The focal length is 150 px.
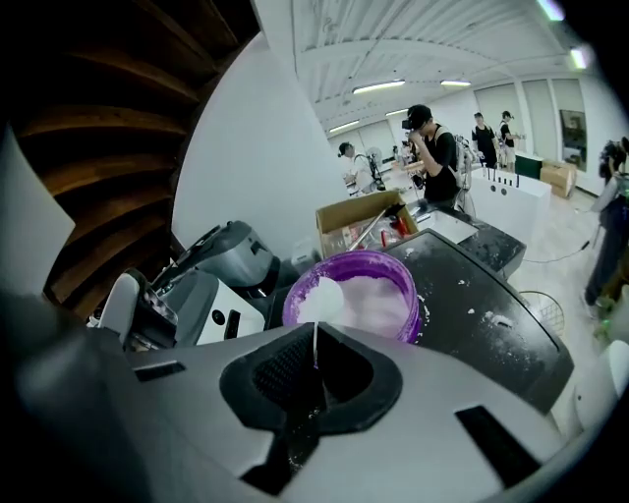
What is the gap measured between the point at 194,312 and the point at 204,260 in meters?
0.58

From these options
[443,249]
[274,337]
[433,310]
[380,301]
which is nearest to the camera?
[274,337]

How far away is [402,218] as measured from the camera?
2.684 ft

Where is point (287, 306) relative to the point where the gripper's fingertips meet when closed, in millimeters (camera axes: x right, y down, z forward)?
(-33, 21, 85)

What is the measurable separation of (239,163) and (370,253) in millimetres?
1329

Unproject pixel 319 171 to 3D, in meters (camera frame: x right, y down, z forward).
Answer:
(0.028, -0.707, 1.218)

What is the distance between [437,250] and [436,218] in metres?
0.83

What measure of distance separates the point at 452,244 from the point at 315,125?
131.1 cm

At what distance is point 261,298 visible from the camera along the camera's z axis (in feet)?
3.14

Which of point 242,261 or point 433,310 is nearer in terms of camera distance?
point 433,310

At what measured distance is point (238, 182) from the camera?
1.13m

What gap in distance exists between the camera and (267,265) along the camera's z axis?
1103 mm

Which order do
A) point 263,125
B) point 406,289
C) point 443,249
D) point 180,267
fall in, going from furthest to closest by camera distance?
point 263,125 → point 180,267 → point 443,249 → point 406,289

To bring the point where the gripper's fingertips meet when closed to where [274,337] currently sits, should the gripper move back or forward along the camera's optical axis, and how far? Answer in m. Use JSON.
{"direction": "back", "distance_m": 0.026}

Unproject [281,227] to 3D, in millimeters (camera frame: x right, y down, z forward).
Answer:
(-337, -230, 1392)

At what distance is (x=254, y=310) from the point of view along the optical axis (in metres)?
0.65

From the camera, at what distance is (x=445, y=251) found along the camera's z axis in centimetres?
32.8

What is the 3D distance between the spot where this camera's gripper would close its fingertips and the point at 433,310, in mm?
277

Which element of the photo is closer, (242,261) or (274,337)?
(274,337)

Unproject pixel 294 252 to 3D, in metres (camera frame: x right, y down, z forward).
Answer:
(-0.173, 0.013, 1.134)

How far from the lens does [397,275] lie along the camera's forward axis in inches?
7.33

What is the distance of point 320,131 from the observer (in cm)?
106.0

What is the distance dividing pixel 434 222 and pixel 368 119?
5.51 meters

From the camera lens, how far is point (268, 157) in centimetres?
108.1

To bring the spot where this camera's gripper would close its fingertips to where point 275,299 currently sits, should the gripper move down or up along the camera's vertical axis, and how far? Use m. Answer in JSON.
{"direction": "down", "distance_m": 0.109}

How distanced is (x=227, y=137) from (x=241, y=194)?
50.0 centimetres

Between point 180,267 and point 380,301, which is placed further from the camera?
point 180,267
